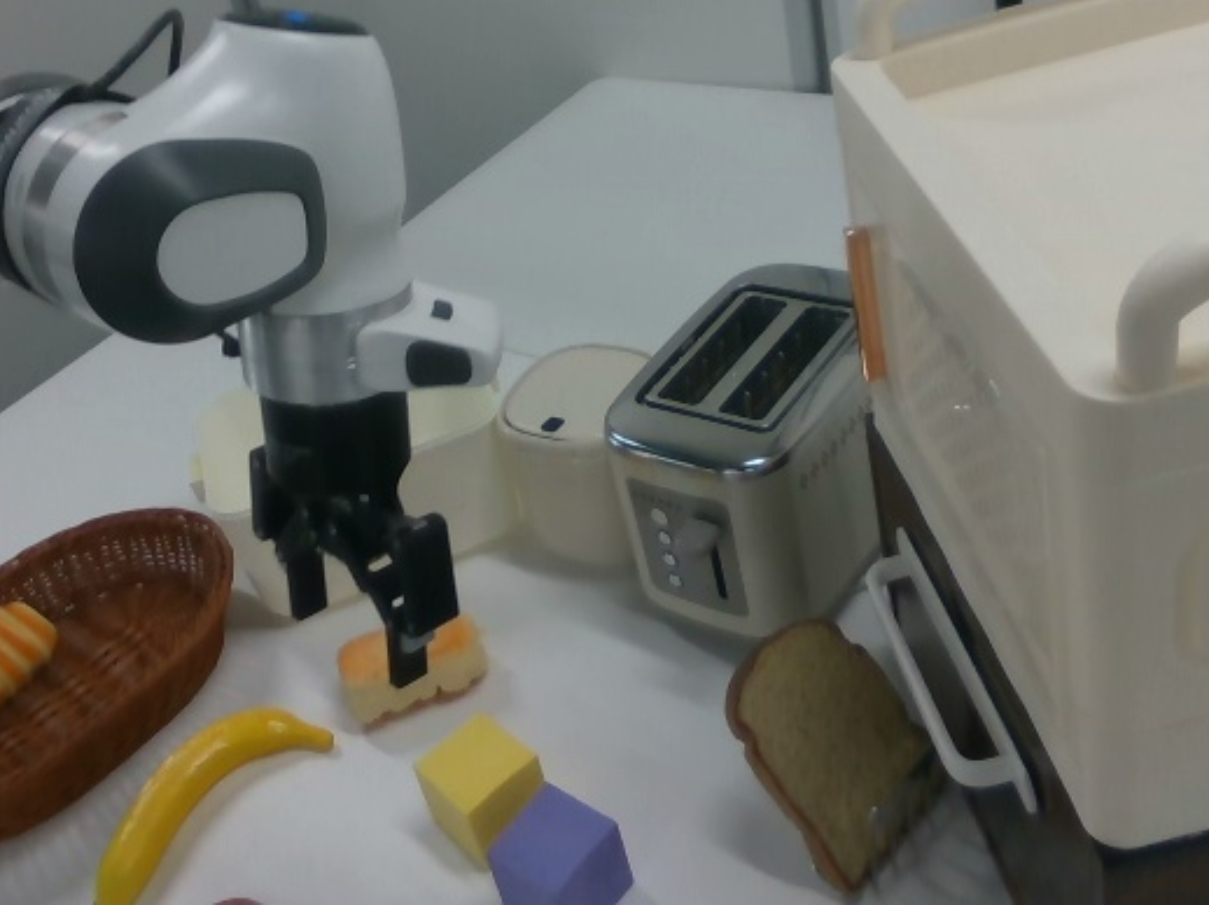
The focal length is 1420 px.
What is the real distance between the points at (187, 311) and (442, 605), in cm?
22.2
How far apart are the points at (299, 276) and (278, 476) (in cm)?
13.2
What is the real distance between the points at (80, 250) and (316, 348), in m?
0.130
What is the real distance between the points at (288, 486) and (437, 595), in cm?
9.5
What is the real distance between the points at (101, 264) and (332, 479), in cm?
17.9
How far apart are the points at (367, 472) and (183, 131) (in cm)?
20.2
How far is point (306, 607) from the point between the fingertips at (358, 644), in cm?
4.3
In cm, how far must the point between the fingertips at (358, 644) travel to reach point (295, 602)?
4.6
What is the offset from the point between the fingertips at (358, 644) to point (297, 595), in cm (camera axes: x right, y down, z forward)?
-3.7, -2.4, 1.6
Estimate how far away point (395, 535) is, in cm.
69.9
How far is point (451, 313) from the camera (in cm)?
70.0
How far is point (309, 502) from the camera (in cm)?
74.8
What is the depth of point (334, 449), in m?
0.695
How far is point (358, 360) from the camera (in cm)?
67.4
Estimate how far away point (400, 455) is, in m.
0.720
